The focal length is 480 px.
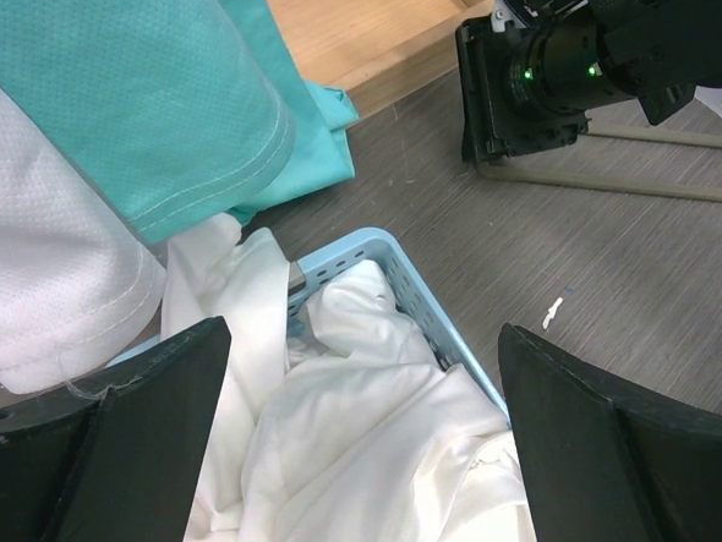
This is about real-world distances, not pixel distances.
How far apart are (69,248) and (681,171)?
0.50 metres

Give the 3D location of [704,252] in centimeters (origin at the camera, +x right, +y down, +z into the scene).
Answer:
(30.4, -1.6, 41.5)

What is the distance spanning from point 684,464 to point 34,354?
147 mm

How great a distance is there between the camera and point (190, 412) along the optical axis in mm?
119

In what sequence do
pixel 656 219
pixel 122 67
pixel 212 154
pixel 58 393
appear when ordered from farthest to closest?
1. pixel 656 219
2. pixel 212 154
3. pixel 122 67
4. pixel 58 393

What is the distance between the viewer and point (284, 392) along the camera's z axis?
0.894ft

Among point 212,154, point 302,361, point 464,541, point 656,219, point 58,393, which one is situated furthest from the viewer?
point 656,219

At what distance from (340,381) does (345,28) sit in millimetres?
381

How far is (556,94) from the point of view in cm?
28.1

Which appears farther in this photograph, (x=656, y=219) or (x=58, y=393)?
(x=656, y=219)

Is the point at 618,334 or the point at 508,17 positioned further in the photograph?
the point at 618,334

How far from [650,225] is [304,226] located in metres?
0.31

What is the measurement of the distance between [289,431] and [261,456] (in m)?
0.02

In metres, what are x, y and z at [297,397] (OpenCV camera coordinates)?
(-0.034, 0.069, 0.263)

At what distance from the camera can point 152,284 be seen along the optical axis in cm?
14.2

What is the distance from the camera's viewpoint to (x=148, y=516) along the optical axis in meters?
0.10

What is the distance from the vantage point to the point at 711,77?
194mm

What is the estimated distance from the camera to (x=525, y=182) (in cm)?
43.6

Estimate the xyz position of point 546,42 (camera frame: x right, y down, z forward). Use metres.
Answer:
(0.109, -0.134, 0.279)

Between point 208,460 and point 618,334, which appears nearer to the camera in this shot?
point 208,460

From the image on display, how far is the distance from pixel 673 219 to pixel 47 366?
477 millimetres

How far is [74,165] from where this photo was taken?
0.13m

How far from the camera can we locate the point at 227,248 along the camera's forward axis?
310 millimetres
